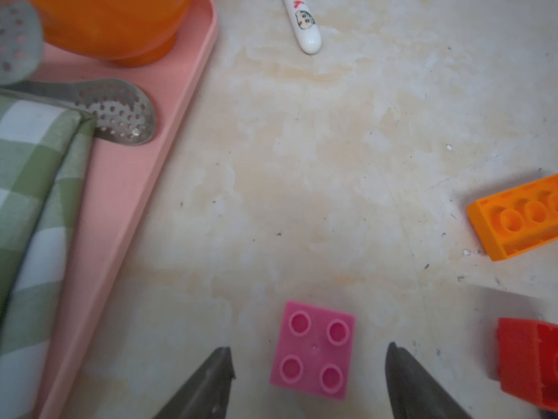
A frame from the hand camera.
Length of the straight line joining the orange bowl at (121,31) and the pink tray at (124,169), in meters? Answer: 0.064
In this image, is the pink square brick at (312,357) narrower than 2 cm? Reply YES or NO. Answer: NO.
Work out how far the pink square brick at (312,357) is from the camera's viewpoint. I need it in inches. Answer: 3.9
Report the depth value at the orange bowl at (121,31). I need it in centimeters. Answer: 11.6
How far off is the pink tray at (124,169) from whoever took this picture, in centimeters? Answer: 13.1
